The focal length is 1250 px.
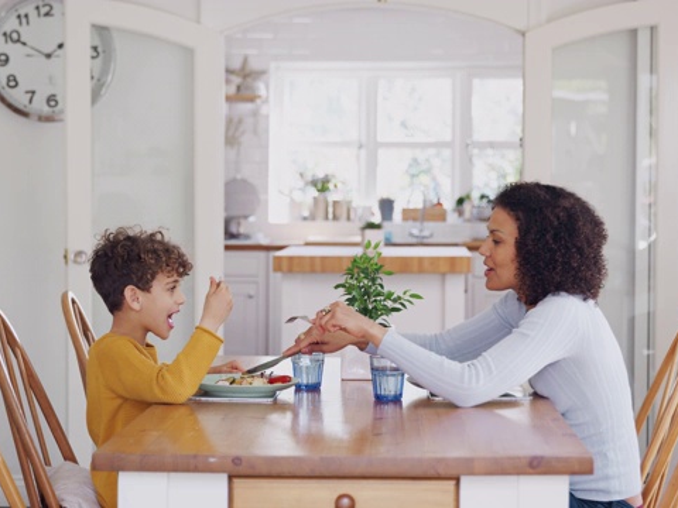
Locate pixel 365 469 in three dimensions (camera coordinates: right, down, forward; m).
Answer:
(0.04, 0.32, 1.86)

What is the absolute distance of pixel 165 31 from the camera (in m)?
4.60

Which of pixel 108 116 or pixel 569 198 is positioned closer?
pixel 569 198

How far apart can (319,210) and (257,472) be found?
21.2 ft

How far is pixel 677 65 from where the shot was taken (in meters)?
4.56

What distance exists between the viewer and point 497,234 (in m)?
2.58

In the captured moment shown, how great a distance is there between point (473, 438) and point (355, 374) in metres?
0.80

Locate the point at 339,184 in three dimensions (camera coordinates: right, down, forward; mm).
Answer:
(5, -473, 8493)

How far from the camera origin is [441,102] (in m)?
8.43

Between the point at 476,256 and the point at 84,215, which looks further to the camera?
the point at 476,256

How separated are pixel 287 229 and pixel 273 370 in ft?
17.8

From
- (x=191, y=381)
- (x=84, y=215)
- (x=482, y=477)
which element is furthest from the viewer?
(x=84, y=215)

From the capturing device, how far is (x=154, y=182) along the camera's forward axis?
4766 millimetres

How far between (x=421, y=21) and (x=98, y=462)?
259 inches

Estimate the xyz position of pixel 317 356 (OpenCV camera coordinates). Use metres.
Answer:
(-0.05, 0.21, 2.61)

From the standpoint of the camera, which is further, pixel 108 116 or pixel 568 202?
pixel 108 116

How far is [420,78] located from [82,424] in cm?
451

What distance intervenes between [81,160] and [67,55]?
37cm

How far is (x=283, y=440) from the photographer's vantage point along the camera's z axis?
201 centimetres

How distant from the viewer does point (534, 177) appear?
4.60m

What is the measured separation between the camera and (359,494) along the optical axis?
190 centimetres

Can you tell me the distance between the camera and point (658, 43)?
454cm

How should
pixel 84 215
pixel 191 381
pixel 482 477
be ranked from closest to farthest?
pixel 482 477 → pixel 191 381 → pixel 84 215
